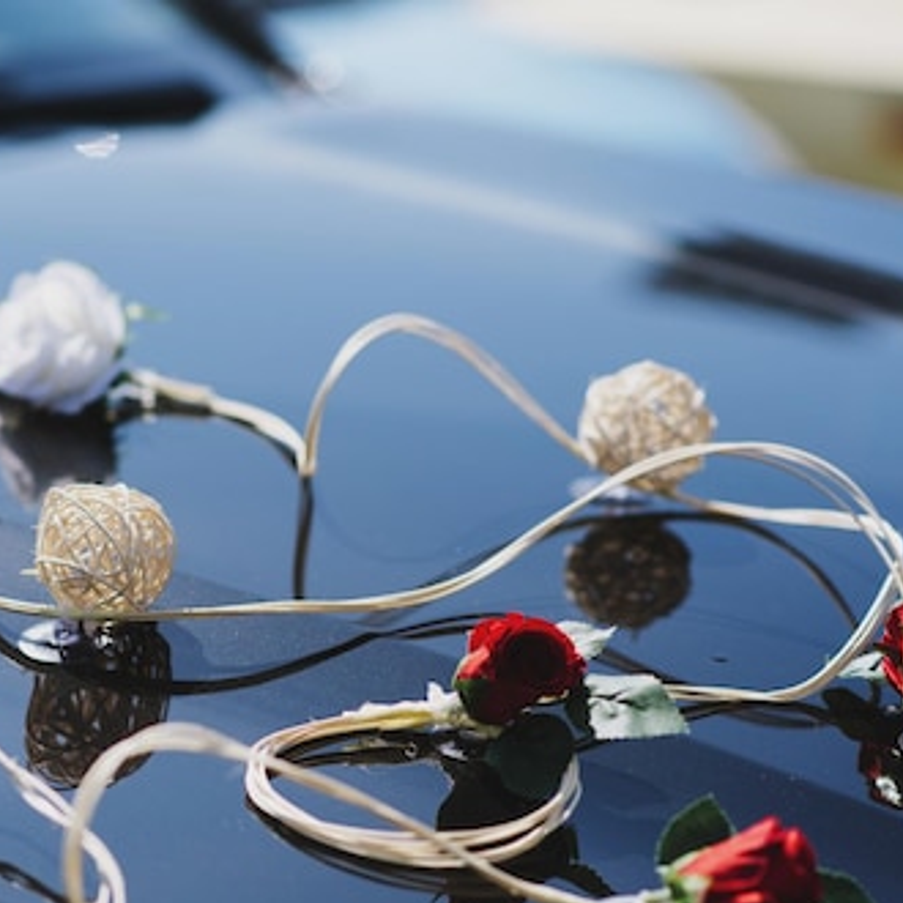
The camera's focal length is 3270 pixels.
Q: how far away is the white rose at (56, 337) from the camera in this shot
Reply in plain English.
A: Measured from the camera, the white rose at (56, 337) is 4.3 feet away.
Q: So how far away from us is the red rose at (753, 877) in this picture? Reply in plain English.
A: From the viewpoint of this photo, the red rose at (753, 877) is 3.2 feet away.
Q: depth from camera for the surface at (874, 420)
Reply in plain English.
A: The distance from the camera to the surface at (874, 420) is 4.5 feet.
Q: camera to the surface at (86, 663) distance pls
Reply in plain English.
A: In this image, the depth of the surface at (86, 663) is roughly 3.7 feet.
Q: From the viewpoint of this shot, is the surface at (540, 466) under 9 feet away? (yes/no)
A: yes
